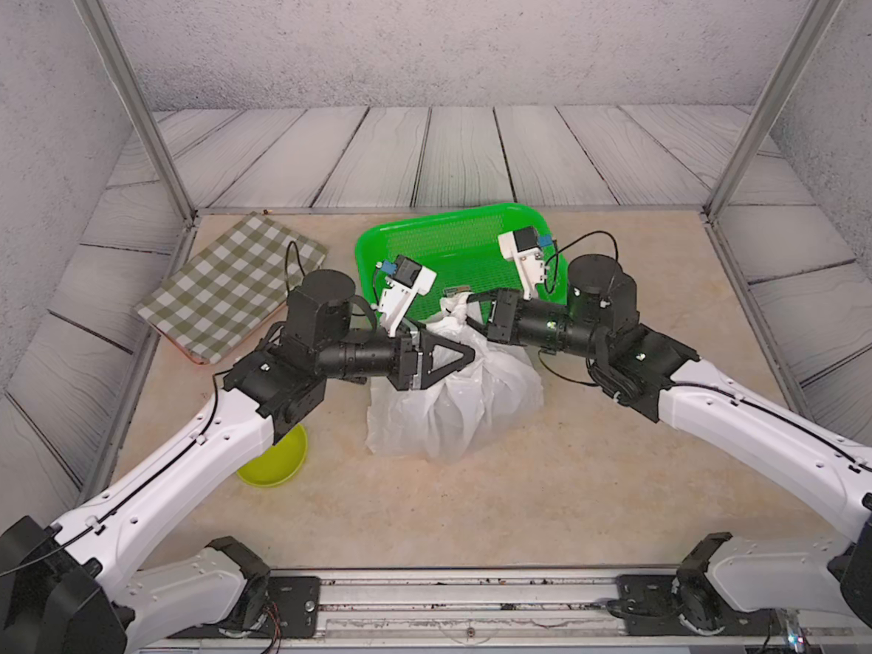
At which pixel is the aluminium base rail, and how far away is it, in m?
(574, 608), 0.759 m
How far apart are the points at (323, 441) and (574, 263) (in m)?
0.536
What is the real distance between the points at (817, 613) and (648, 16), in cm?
85.1
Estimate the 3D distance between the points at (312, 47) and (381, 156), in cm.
26.4
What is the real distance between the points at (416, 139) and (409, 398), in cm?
58.9
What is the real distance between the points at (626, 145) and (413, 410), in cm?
74.6
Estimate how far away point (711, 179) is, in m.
1.218
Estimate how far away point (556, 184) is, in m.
1.231
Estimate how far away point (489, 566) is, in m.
0.786
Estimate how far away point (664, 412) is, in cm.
55.2
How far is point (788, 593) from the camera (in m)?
0.546
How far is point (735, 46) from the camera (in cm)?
98.7
